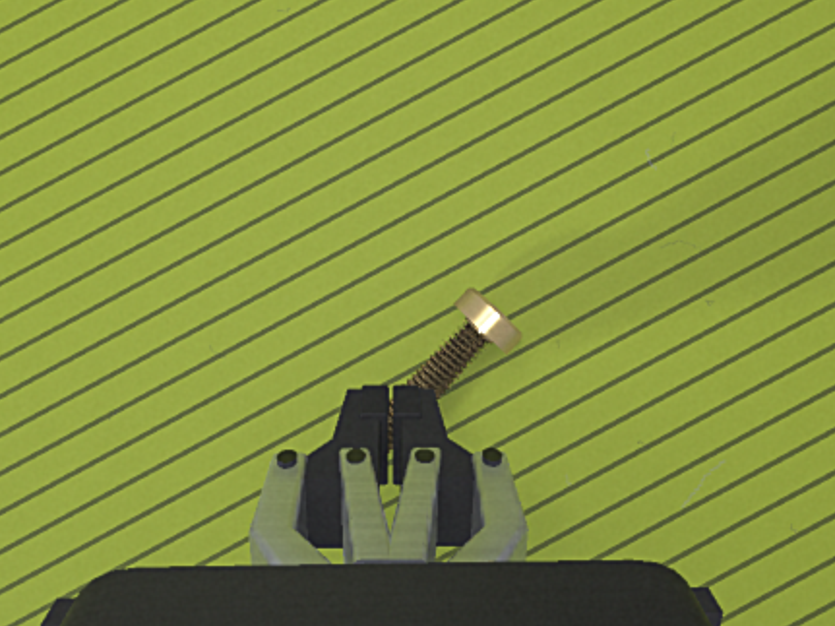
Q1. How far away along the pointing direction is the bolt at (465,344) from the gripper fingertips?
A1. around 0.7 inches

Q2. How far away along the pointing direction is the point at (545,24) from the gripper fingertips?
A2. around 2.8 inches

Q3. How far away along the pointing direction is the point at (334,367) from the gripper fingertips?
A3. around 1.3 inches

Q4. Determine the lateral and vertical displacement of the end effector required to align it with the bolt at (465,344) in the end effector's frame.
A4. right by 0.9 inches / up by 0.5 inches

Q5. how far sideways is the point at (334,367) from the tool tip
A5. left by 0.7 inches

